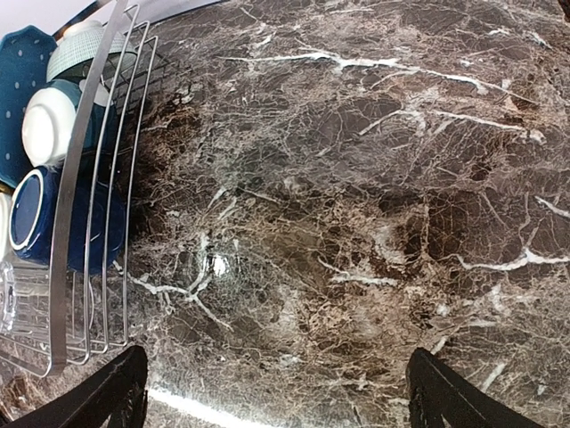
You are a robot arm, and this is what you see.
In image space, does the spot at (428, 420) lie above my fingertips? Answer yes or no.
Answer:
No
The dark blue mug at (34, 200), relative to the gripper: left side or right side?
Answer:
Left
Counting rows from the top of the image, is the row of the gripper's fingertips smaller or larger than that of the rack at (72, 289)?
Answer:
Larger
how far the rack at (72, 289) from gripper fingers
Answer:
325 mm
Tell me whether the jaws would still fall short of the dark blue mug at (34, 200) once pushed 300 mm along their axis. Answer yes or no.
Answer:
No
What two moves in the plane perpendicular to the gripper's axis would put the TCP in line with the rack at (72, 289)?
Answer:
246 mm to the left; 124 mm down
